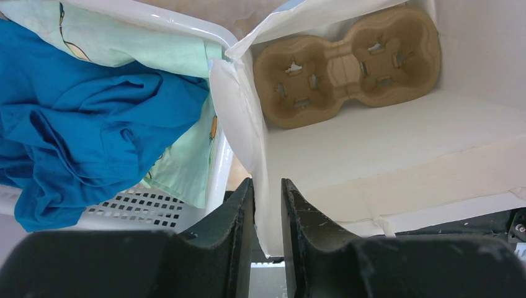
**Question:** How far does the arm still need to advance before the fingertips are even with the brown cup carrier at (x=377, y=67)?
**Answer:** ~148 mm

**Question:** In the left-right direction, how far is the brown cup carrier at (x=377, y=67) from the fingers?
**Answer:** right by 107 mm

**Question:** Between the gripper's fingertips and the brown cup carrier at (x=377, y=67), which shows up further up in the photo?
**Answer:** the brown cup carrier at (x=377, y=67)

